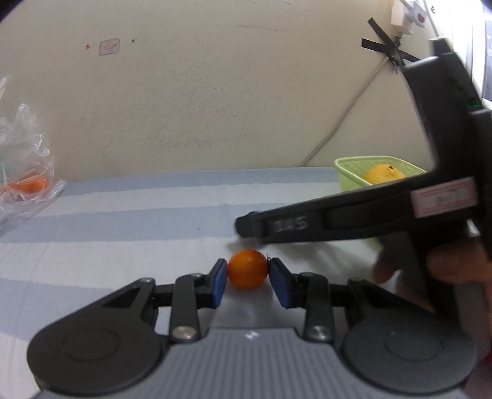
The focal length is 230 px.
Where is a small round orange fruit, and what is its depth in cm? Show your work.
Pixel: (246, 266)
Edges: (247, 249), (247, 288)
Apparent span = 288 - 249 = 39 px
True span ≈ 2.6 cm
Distance = focal length * true span / apparent span = 230 * 2.6 / 39 = 15.3 cm
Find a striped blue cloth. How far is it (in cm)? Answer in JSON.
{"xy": [108, 233], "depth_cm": 20.3}
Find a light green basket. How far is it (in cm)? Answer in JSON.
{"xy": [347, 178], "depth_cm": 23.9}
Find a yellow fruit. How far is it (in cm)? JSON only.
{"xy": [380, 173], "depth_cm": 23.3}
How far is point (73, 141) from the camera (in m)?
0.28
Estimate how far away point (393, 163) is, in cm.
31.6
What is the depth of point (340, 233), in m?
0.10
